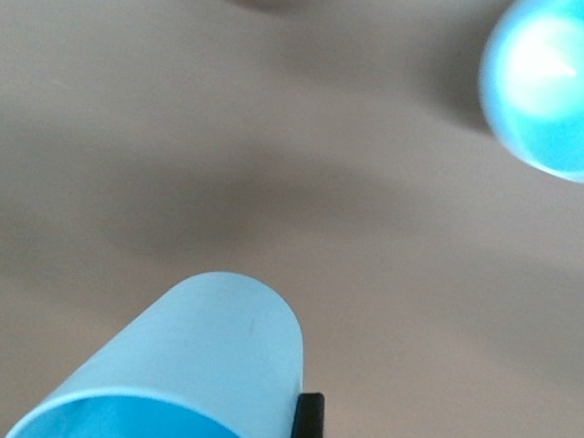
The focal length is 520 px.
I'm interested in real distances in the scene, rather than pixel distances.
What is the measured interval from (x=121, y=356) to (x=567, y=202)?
25.6cm

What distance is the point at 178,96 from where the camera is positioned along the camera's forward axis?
1.048ft

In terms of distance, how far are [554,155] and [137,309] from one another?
29.5 centimetres

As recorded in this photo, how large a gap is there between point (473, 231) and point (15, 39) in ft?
1.008

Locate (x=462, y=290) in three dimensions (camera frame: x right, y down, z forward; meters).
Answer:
(0.107, 0.045, 0.315)

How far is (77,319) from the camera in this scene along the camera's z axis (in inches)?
15.67

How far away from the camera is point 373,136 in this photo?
297 mm

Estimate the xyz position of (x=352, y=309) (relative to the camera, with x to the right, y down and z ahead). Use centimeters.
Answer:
(4.0, 6.0, 33.8)

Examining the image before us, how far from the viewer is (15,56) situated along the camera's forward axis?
1.108 feet

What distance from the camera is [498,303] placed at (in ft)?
1.023

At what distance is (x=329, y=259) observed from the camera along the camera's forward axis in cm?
33.0

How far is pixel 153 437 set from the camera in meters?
0.174

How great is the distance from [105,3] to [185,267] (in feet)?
0.561

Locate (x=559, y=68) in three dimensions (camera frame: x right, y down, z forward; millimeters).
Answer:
(139, -78, 257)

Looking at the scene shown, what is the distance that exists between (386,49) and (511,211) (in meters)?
0.117

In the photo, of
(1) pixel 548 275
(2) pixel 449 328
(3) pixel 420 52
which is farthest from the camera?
(2) pixel 449 328

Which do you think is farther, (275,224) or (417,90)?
(275,224)

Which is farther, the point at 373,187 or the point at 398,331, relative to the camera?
the point at 398,331

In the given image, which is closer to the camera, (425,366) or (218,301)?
(218,301)

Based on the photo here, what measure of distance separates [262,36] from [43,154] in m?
0.173

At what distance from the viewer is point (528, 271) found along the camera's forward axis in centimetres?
30.0

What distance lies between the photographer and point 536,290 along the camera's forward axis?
303mm

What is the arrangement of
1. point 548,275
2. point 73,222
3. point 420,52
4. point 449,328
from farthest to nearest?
1. point 73,222
2. point 449,328
3. point 548,275
4. point 420,52
